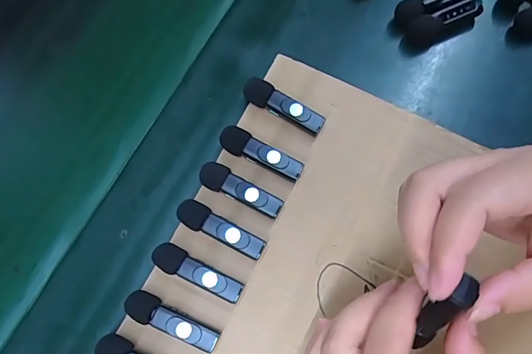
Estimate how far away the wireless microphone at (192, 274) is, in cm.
28.0
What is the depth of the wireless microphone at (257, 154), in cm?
29.9
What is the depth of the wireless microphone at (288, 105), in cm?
30.8
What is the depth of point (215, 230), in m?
0.28
